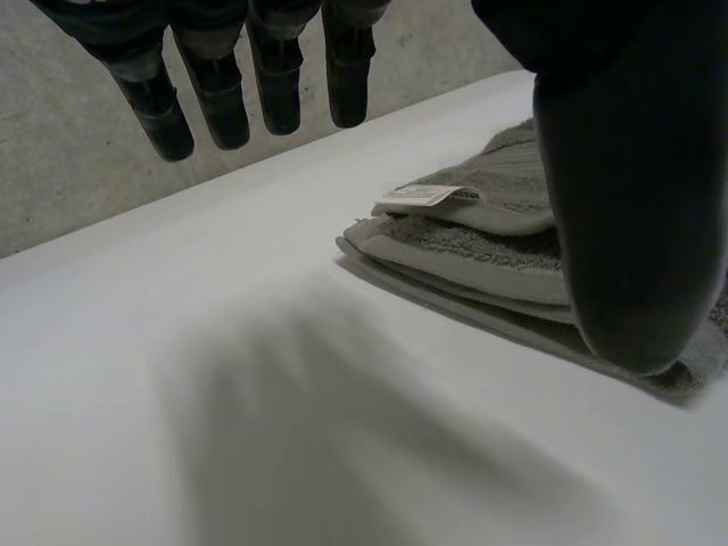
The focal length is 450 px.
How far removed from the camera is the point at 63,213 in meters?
0.562

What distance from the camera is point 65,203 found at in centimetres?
56.0

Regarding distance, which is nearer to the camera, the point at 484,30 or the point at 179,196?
the point at 179,196

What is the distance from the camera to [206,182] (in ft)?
2.090

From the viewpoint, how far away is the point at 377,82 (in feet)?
2.470

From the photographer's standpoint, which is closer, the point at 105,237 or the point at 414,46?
the point at 105,237

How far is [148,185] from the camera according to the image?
1.992 ft

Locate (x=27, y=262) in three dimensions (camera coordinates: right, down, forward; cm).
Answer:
(-38.5, -1.7, 50.6)

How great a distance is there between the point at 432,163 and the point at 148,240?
31.3 centimetres

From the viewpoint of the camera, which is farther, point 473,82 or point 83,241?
point 473,82

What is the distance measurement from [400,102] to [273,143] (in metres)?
0.252

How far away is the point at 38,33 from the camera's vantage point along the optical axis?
0.502 meters

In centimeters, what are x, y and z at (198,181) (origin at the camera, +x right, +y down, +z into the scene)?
(-23.9, -13.7, 64.0)

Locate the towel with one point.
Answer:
(478, 233)

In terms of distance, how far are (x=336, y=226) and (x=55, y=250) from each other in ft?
1.181

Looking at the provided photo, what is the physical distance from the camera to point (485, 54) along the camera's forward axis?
2.824ft

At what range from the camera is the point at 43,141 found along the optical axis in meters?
0.532

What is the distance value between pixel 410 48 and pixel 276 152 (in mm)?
306
